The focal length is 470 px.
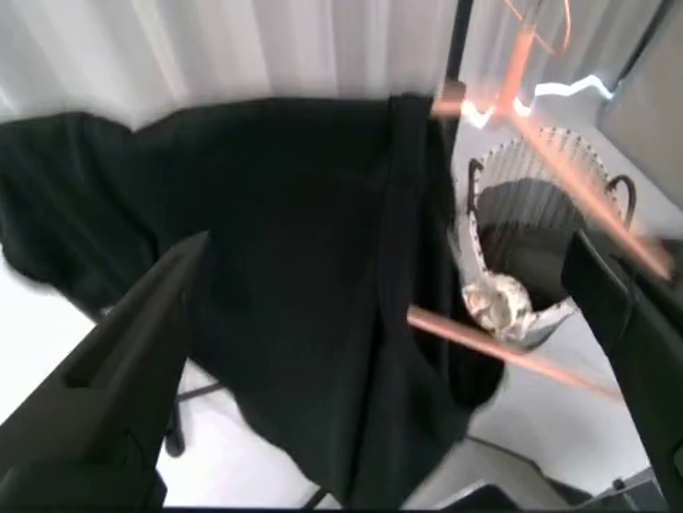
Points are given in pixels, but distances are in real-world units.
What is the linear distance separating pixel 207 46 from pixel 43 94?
45.9 cm

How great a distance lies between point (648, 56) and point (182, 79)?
4.920 feet

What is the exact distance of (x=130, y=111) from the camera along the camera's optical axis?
1.34 metres

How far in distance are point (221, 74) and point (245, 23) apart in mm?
173

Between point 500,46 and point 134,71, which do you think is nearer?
point 134,71

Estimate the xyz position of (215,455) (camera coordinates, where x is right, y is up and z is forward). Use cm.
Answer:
(-30.8, -48.8, 114.1)

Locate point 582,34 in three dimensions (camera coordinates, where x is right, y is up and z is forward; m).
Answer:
(0.903, 0.828, 1.698)

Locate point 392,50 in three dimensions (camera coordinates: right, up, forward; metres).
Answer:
(0.165, 0.665, 1.492)

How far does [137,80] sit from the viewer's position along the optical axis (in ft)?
4.35

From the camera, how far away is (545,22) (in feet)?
5.21

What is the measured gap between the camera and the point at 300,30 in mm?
1349

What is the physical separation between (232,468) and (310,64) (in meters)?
1.17

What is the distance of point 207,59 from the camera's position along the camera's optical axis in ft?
4.39

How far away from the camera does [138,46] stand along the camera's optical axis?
125.1cm

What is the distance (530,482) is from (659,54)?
4.548 ft

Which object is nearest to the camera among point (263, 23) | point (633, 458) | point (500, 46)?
point (633, 458)

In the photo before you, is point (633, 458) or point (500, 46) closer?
point (633, 458)

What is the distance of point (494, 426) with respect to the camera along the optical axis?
1.16 meters

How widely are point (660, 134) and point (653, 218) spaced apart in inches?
11.68

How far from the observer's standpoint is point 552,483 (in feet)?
3.61

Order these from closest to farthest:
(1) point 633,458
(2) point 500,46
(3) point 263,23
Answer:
1. (1) point 633,458
2. (3) point 263,23
3. (2) point 500,46

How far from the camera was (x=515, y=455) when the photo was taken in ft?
3.70

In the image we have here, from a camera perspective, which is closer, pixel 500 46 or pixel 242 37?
pixel 242 37
